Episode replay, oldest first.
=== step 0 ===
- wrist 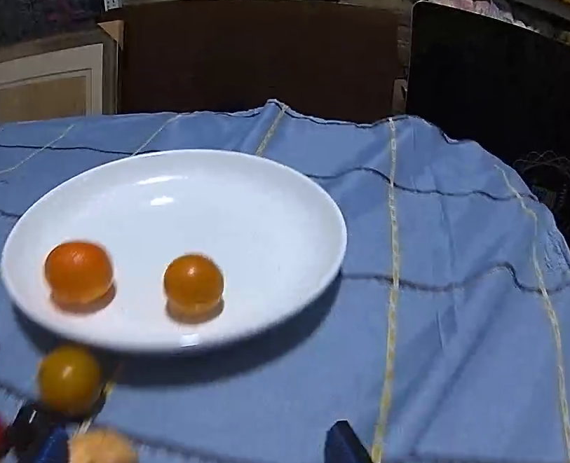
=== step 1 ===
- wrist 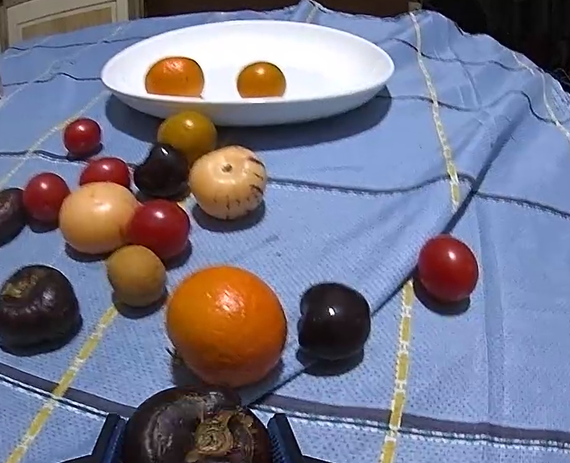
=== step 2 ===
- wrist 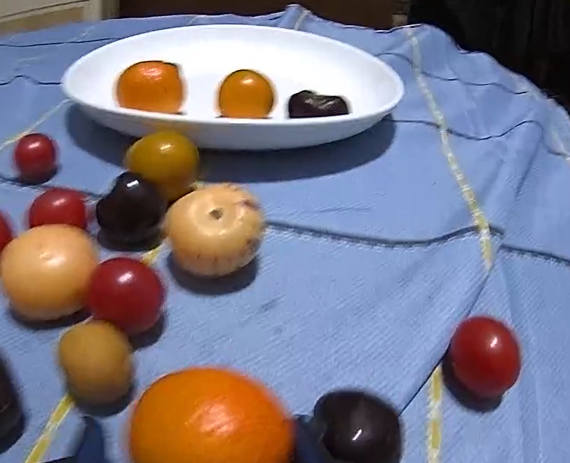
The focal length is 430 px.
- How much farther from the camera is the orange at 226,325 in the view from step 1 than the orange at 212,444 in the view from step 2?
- 1.9 inches
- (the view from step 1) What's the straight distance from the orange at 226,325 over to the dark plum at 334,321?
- about 1.7 inches
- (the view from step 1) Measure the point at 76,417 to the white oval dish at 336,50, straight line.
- about 16.2 inches
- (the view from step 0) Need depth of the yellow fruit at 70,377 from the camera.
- about 7.4 inches
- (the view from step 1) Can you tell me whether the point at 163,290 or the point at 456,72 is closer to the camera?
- the point at 163,290
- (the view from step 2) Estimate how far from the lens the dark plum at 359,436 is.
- about 4.3 inches
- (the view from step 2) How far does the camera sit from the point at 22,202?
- about 8.4 inches
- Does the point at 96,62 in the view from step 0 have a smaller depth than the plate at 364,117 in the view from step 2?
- no
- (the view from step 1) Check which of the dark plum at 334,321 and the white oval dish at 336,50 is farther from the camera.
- the white oval dish
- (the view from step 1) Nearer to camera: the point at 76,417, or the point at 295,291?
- the point at 76,417
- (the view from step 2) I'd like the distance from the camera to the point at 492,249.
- about 7.7 inches
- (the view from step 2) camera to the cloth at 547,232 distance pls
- about 9.5 inches
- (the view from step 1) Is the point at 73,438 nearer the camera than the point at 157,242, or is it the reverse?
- the point at 73,438
